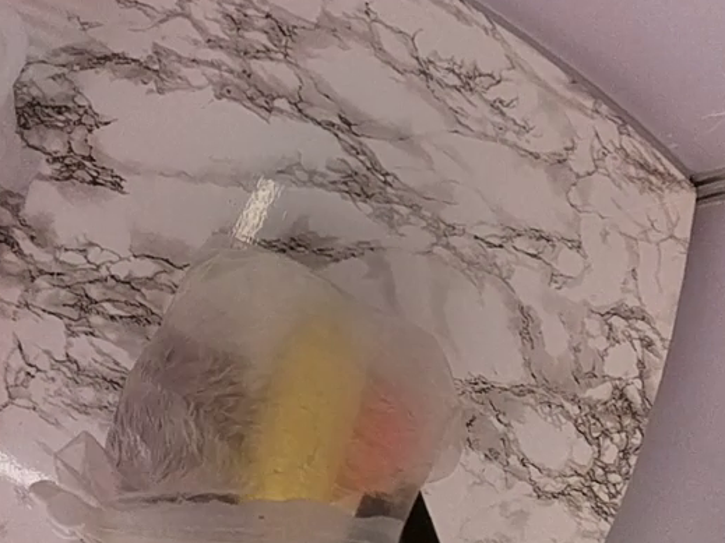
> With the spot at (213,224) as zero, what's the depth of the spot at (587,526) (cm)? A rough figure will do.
approx. 8 cm
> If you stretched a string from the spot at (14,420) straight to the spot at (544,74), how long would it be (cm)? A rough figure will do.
approx. 57 cm
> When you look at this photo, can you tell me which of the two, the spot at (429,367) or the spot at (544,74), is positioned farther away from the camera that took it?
the spot at (544,74)
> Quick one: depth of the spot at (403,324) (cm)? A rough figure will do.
approx. 37 cm
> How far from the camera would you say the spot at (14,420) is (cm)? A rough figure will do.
approx. 27 cm
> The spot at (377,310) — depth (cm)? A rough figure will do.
approx. 37 cm
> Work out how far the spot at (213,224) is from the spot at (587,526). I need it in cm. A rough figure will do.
approx. 46 cm
